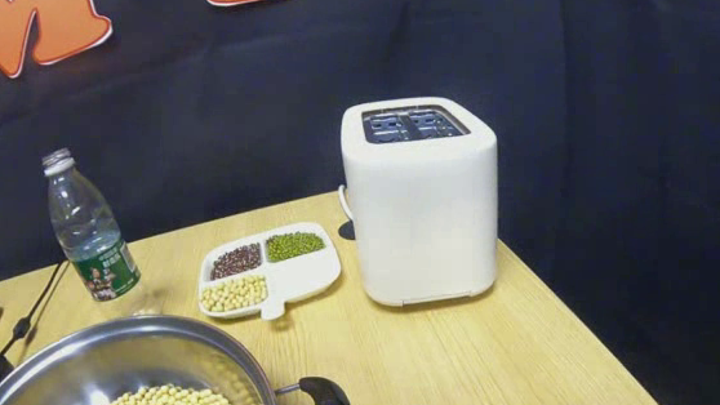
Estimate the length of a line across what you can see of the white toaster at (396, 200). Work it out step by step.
Real span ≈ 11.7 cm
Edge pixels: (342, 202), (497, 199)
Span in pixels = √((497 − 342)² + (202 − 199)²) = 155 px
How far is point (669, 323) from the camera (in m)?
0.578
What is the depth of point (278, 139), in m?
0.641
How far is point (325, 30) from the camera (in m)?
0.559
